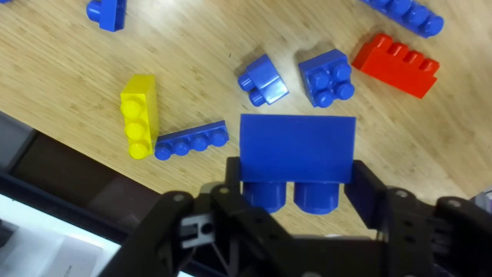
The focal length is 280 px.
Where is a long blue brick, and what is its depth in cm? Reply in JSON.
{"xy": [408, 17], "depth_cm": 38.9}
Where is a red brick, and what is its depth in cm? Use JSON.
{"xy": [398, 69], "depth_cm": 43.6}
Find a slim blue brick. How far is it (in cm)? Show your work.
Pixel: (192, 138)
Edges: (187, 129), (192, 150)
Apparent size = sqrt((192 - 187)^2 + (150 - 129)^2) = 22 px
Real size: about 3.8 cm
Depth = focal length * real size / apparent size = 280 * 3.8 / 22 = 48.4 cm
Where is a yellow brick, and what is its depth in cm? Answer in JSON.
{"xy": [138, 117], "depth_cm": 37.4}
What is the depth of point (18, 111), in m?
0.45
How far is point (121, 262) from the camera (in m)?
0.08
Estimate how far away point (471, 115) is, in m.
0.53
